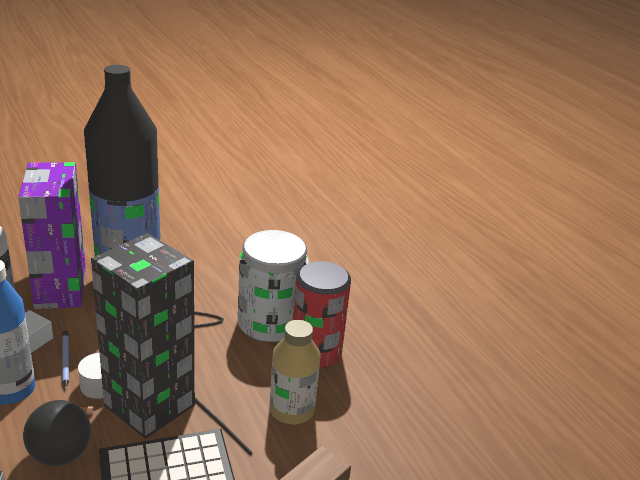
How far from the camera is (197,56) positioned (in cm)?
188.9

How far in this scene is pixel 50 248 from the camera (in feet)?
3.184

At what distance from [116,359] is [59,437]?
0.316 ft

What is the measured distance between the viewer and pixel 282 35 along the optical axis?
208.4 centimetres

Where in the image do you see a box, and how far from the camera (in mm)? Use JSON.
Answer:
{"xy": [145, 332], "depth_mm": 770}

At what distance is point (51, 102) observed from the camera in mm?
1584

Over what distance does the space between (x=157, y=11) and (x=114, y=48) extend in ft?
1.113

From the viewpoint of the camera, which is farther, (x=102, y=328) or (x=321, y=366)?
(x=321, y=366)

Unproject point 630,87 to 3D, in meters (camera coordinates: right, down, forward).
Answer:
(0.787, -0.386, 1.957)

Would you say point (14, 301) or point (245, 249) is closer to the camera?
point (14, 301)

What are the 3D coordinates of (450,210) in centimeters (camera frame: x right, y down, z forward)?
(22.6, -5.1, 133.4)

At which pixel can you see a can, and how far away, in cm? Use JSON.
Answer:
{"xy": [323, 306], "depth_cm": 90.6}

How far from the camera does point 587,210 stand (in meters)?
1.376

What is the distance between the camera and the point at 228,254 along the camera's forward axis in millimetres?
1162

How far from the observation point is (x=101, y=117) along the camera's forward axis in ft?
3.027

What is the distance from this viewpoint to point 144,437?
0.841 meters

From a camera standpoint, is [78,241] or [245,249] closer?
[245,249]

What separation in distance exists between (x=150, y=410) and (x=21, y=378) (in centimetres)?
15.8

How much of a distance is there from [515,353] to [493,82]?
1.050 metres
